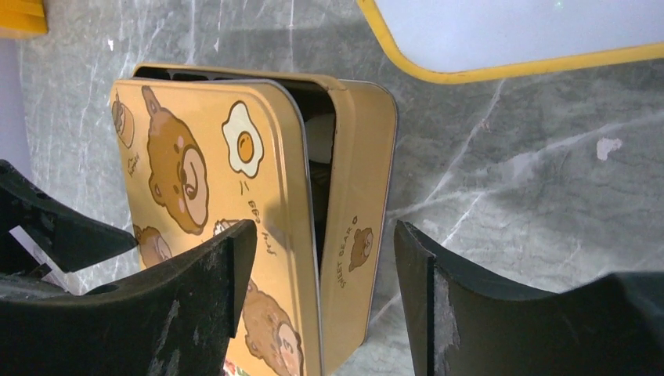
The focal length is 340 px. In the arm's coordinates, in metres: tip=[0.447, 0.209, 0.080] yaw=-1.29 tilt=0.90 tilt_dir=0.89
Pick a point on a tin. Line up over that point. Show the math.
Tin: at (361, 173)
Spot straight below the gripper: (350, 219)
Error right in the image ≈ 0.001 m
Error up in the image ≈ 0.022 m
Image right, in the arm's axes = (cos(yaw), sin(yaw)) = (cos(-1.29), sin(-1.29)) = (0.277, -0.961)
Image up, in the arm's axes = (-sin(yaw), cos(yaw)) = (0.961, 0.277)
Move = error right × image right + error up × image up = 0.001 × (0.277, -0.961) + 0.022 × (0.961, 0.277) = (0.021, 0.005) m
New position = tip + move = (0.447, 0.209) + (0.021, 0.005) = (0.468, 0.214) m
Length of the move = √(0.021² + 0.005²) = 0.022 m
Lined up before the move (within 0.02 m)? 0.022 ≥ 0.02, so no
